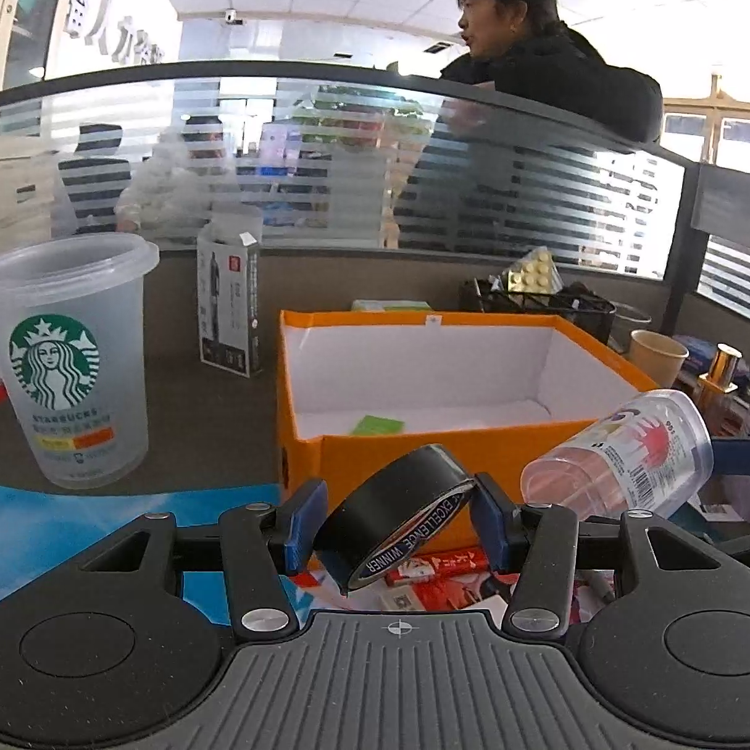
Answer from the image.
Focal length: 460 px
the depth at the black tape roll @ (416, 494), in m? 0.113 m.
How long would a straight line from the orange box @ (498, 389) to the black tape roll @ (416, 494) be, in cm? 38.7 cm.
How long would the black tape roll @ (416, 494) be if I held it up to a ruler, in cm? 4.6 cm.
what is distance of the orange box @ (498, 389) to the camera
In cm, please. 48.7 cm.
